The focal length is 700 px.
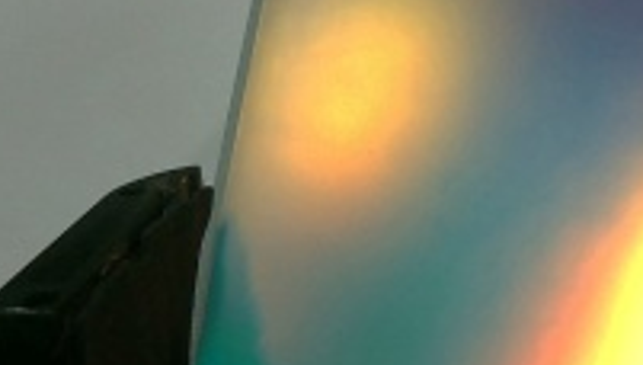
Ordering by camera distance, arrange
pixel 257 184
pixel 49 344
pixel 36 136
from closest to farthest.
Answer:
pixel 49 344 < pixel 257 184 < pixel 36 136

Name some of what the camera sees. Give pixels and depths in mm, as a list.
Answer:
- iridescent phone case (481, 219): 81 mm

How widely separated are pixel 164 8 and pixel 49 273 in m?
0.221

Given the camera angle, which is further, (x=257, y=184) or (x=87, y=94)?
(x=87, y=94)

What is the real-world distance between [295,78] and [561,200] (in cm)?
3.8

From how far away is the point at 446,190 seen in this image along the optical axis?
0.272 feet

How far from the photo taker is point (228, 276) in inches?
3.29

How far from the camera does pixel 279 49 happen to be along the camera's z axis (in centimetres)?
9.6

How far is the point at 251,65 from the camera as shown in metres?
0.097

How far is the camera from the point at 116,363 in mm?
74

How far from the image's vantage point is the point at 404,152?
0.283 feet

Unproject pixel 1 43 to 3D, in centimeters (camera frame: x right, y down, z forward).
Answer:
(-12.1, -5.3, 28.2)

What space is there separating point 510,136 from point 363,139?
18 millimetres

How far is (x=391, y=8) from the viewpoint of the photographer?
97 millimetres

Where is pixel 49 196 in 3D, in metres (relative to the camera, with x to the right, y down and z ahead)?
(-0.088, 0.005, 0.241)

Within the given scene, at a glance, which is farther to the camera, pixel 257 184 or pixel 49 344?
pixel 257 184

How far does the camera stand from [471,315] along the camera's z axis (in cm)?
7.6

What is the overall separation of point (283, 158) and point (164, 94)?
0.583ft
